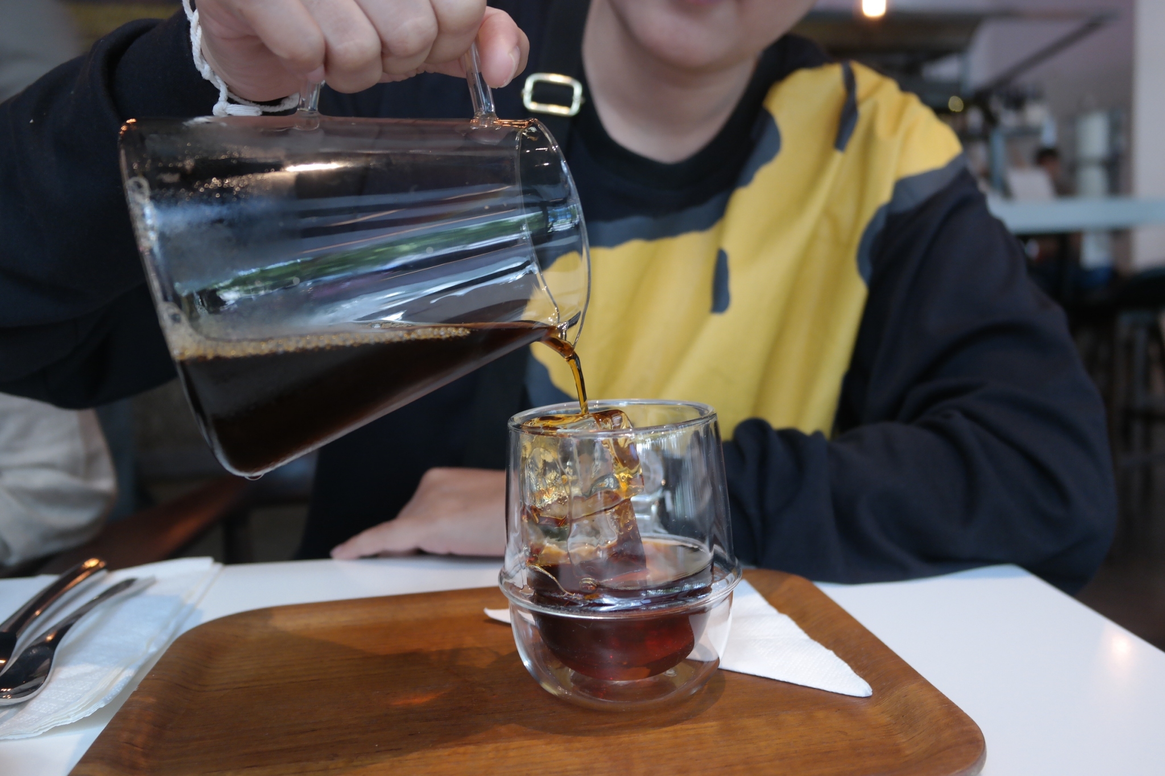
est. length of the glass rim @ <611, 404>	7.6 cm.
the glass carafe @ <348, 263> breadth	10.4 cm.
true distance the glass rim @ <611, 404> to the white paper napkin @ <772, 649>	10.9 cm.
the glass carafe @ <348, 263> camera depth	36.3 cm.
